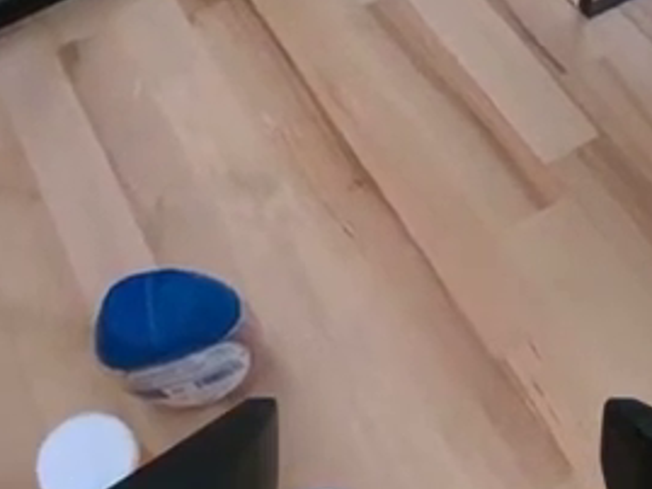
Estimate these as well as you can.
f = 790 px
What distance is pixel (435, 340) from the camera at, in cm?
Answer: 43.2
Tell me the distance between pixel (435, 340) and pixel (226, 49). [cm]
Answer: 26.0
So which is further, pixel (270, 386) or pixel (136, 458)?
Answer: pixel (270, 386)
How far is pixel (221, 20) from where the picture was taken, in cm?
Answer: 57.4
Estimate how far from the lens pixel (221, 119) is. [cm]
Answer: 52.9
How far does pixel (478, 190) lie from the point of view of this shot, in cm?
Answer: 47.5
